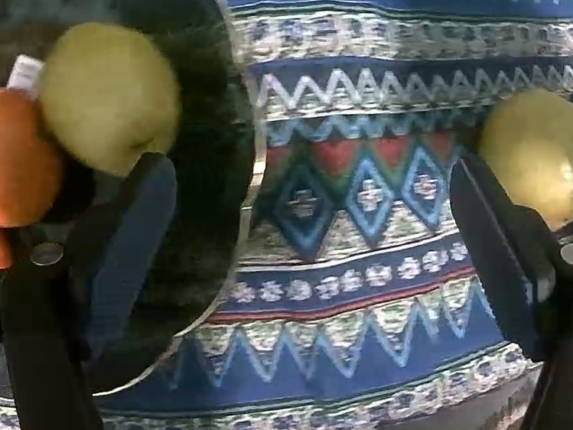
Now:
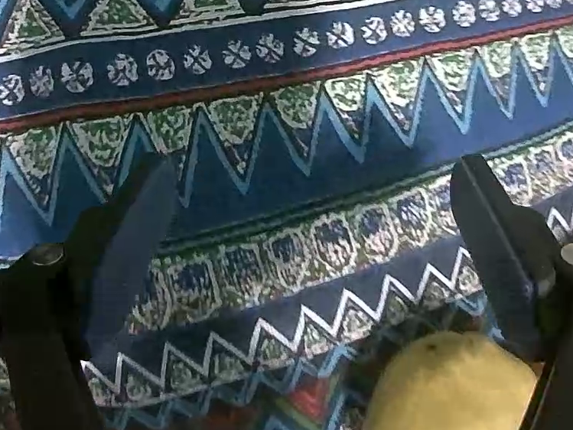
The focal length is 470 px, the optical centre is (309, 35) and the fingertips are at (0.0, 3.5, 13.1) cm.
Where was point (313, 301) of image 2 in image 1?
[440, 71]
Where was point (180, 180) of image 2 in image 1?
out of view
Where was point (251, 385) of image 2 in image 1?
[407, 120]
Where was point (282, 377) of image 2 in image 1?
[425, 118]
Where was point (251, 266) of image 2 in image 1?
[410, 37]
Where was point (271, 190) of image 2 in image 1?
out of view
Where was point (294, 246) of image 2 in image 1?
[431, 32]
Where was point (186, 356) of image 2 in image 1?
[373, 84]
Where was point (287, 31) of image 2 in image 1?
out of view
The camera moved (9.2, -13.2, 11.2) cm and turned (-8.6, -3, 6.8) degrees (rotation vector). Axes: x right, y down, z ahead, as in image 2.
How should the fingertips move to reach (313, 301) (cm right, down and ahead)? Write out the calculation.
Same point in image 1: (440, 71)
Lens distortion: too large to triangulate
Depth ≈ 15.8 cm
Right of the camera ≈ 0.1 cm
Down from the camera ≈ 10.1 cm
Offset = (right, down, depth) - fingertips = (0.1, 10.1, 15.8) - (0.0, 3.5, 13.1) = (0.1, 6.6, 2.7) cm
Between the fingers? no
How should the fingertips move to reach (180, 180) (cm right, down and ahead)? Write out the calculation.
Same point in image 1: out of view, so can't triangulate
Depth ≈ 15.5 cm
Right of the camera ≈ -4.6 cm
Down from the camera ≈ 5.1 cm
Offset = (right, down, depth) - fingertips = (-4.6, 5.1, 15.5) - (0.0, 3.5, 13.1) = (-4.6, 1.6, 2.4) cm
Between the fingers? no
